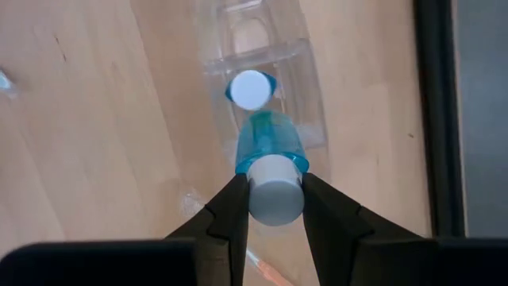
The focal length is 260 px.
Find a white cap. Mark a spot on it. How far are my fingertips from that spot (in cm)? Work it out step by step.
Where the fingertips would meet: at (277, 185), depth ≈ 10.9 cm
White cap: at (275, 201), depth ≈ 9.6 cm
Forward = object depth - fingertip depth = 9.6 - 10.9 = -1.3 cm
Right of the fingertips ≈ -0.2 cm
Down from the fingertips ≈ 0.4 cm
Total distance = √(forward² + right² + down²) = √((-1.3)² + (-0.2)² + 0.4²) = 1.4 cm
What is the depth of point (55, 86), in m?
0.237
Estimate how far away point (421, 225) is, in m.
0.266
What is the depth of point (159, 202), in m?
0.262
